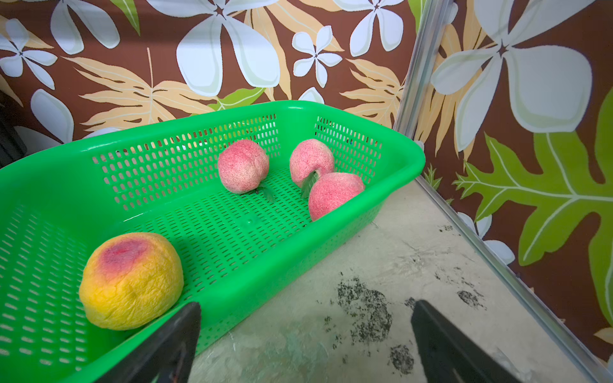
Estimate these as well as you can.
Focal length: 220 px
How far must the arm move sideways so the gripper is aligned with the basket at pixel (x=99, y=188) (mm)? Number only. Use signs: + is right.

-247

For the next grasp on the pink peach at pixel (x=337, y=188), shift left or shift right?

right

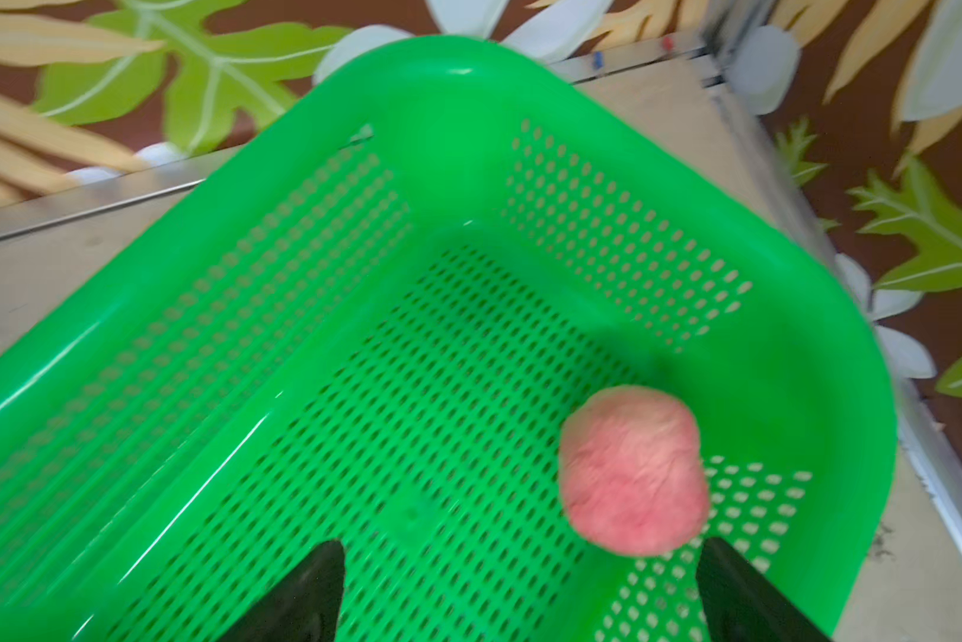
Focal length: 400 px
How far must the arm move sideways so the gripper is aligned with the green leaf at pixel (x=234, y=67) (mm)? Number only. Count right as positive.

-184

